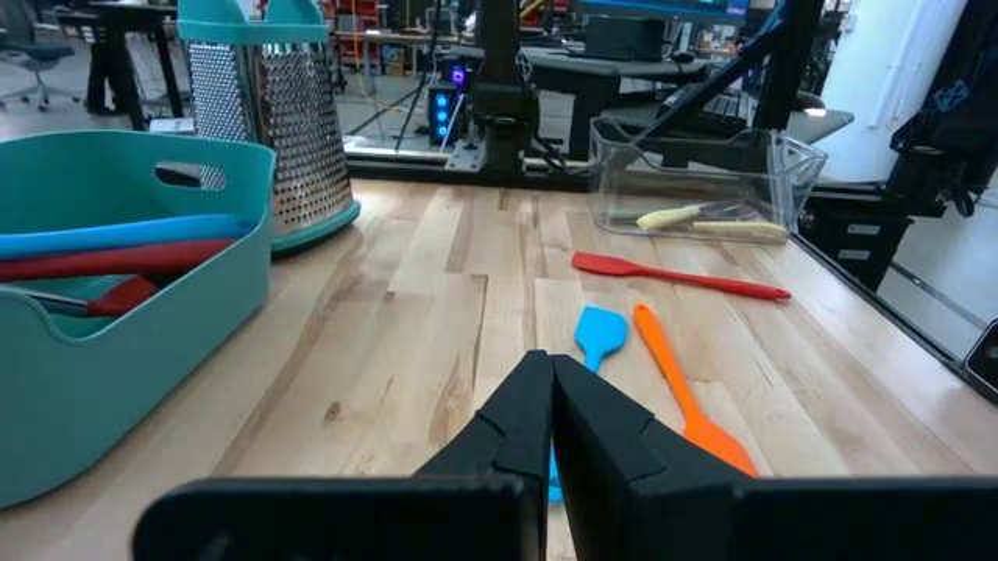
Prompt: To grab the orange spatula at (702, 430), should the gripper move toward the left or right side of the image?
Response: right

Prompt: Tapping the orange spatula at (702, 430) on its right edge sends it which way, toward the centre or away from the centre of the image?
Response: toward the centre

